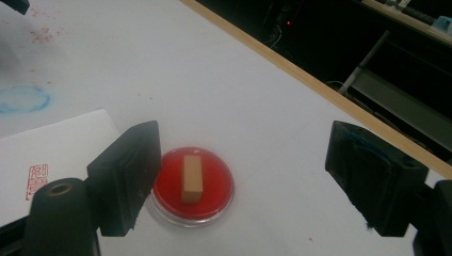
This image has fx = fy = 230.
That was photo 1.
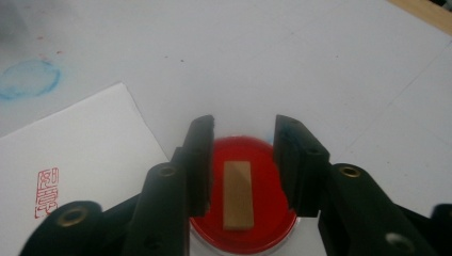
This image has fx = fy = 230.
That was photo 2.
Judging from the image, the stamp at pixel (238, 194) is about 36 millimeters long.
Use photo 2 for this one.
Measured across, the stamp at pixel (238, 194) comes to 15 millimeters.
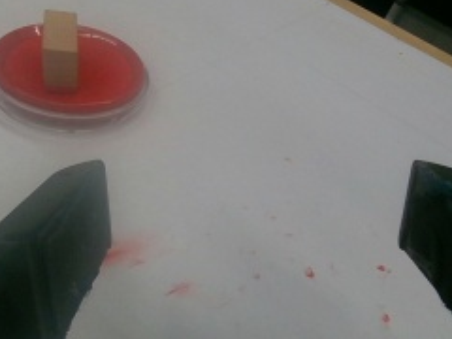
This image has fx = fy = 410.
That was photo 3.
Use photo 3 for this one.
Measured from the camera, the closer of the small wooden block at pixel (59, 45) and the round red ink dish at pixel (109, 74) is the small wooden block.
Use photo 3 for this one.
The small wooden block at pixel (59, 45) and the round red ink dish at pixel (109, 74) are 38 millimeters apart.
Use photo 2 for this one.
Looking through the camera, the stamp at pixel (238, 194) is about 123 millimeters away.
